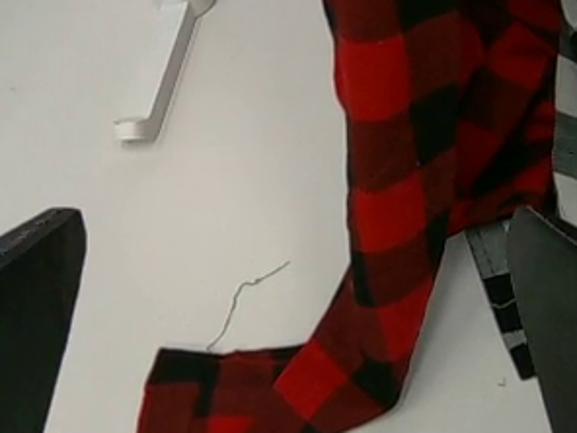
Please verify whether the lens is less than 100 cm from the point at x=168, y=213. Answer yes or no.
Yes.
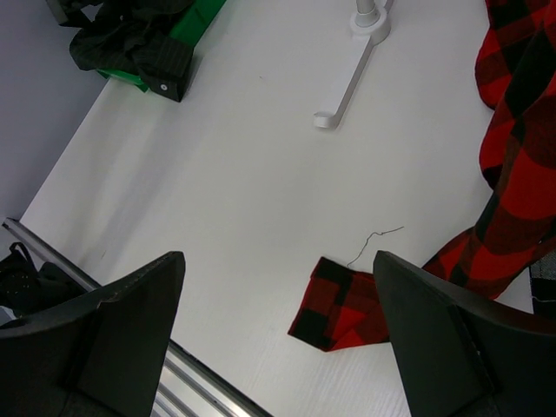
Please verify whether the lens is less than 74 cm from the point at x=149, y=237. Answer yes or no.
Yes.
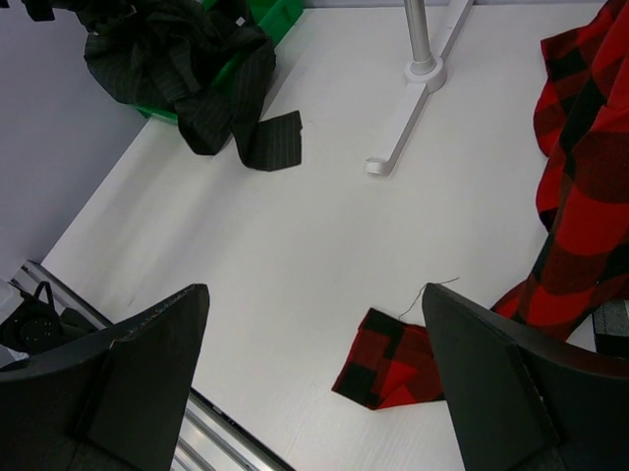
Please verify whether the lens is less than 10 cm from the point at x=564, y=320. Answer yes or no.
No.
